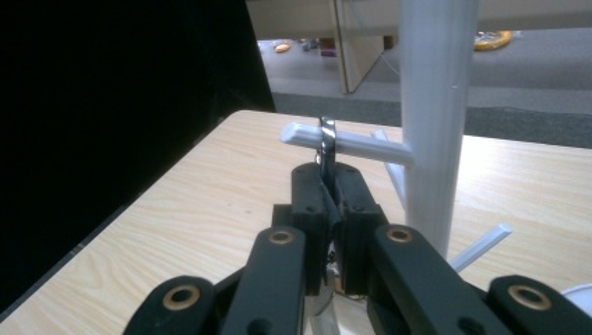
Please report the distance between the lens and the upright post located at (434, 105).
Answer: Roughly 9.7 centimeters
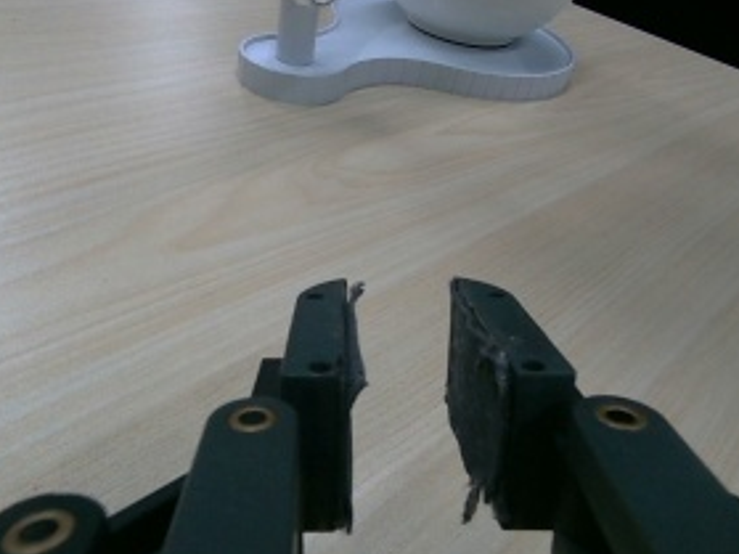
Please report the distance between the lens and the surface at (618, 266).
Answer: Roughly 23.7 centimeters
